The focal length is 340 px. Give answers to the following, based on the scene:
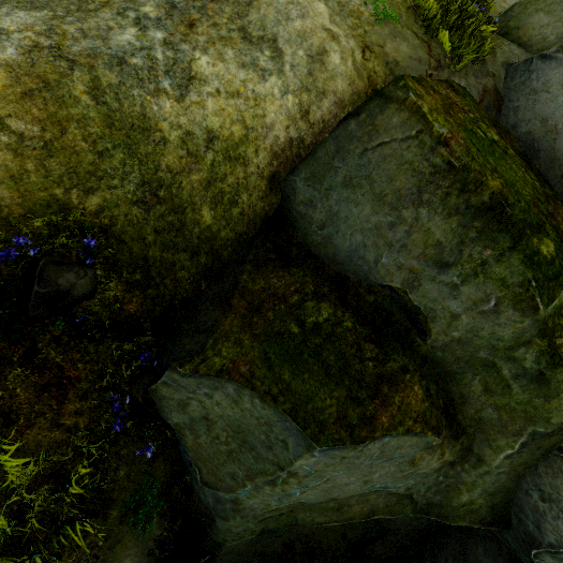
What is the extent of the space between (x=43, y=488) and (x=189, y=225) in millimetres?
3037

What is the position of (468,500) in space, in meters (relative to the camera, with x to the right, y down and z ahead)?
(2.44, 2.85, 4.58)

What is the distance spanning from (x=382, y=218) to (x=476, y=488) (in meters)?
3.65

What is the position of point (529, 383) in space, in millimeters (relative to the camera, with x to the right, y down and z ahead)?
(2678, 1094, 3732)

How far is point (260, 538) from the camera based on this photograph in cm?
680

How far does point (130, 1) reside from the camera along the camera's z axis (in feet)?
13.8

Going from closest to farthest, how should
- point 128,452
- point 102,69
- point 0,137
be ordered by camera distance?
point 0,137, point 102,69, point 128,452

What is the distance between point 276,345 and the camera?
12.7 feet

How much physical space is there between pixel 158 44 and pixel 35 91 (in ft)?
4.92

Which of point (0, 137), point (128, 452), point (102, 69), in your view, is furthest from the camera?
point (128, 452)

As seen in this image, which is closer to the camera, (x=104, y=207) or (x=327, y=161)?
(x=104, y=207)

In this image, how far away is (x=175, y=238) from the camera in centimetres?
429

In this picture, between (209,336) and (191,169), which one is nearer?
(209,336)

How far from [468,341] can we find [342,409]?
155cm

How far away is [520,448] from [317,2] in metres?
6.20

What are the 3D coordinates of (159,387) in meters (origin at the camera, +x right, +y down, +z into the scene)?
(-1.38, 1.19, 3.94)

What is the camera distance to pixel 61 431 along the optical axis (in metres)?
3.56

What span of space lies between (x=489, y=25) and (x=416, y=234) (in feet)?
15.2

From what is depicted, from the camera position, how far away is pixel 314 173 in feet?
14.1

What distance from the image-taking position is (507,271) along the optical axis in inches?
132

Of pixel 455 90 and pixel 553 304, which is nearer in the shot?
pixel 553 304

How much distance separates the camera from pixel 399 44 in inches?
194

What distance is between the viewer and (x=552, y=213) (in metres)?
3.82
